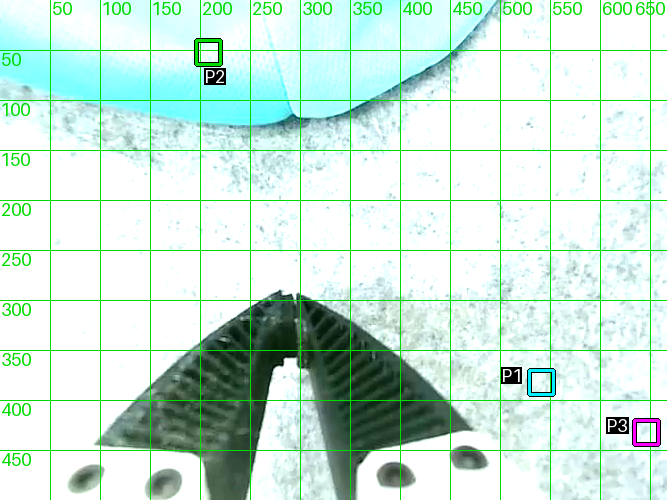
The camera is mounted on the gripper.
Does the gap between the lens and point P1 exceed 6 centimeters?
Yes.
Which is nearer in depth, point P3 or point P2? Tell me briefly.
Point P2 is nearer.
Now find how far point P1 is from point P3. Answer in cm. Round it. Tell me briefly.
Roughly 3 centimeters.
